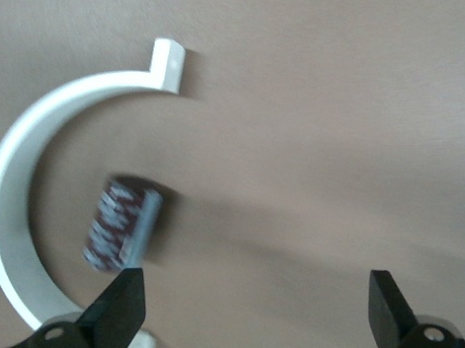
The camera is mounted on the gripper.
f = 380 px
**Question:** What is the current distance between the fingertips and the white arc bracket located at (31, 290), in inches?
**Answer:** 5.6 inches

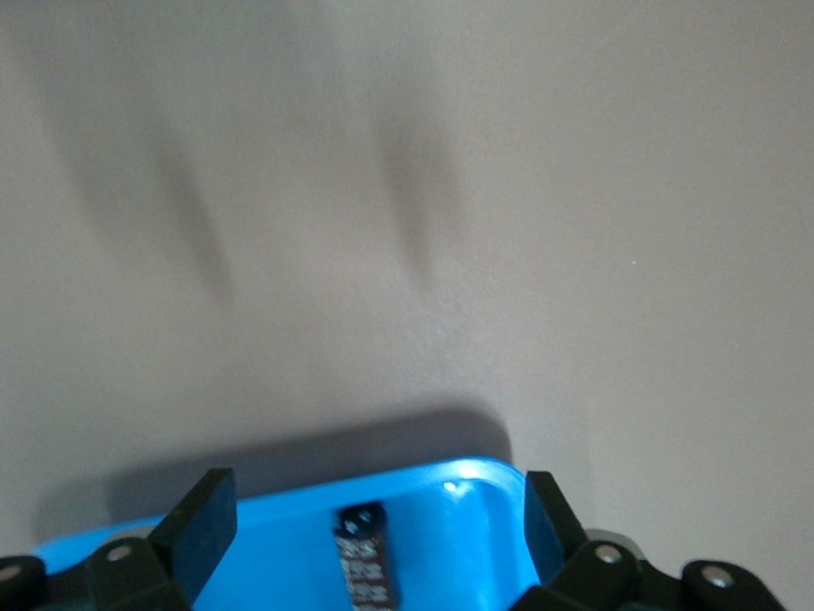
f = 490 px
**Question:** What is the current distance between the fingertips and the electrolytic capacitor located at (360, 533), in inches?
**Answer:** 4.1 inches

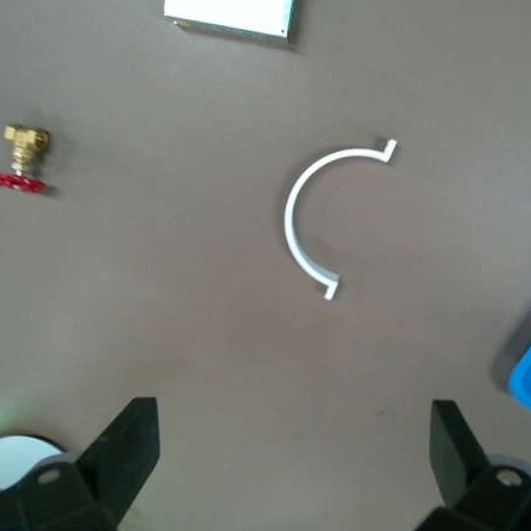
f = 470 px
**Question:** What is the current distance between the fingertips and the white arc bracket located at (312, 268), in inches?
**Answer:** 15.4 inches

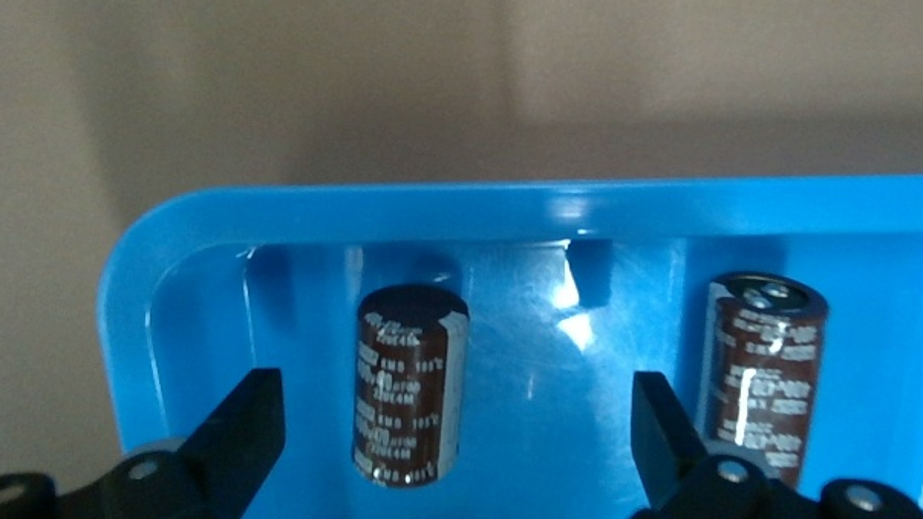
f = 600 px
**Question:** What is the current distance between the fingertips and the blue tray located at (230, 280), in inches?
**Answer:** 2.8 inches

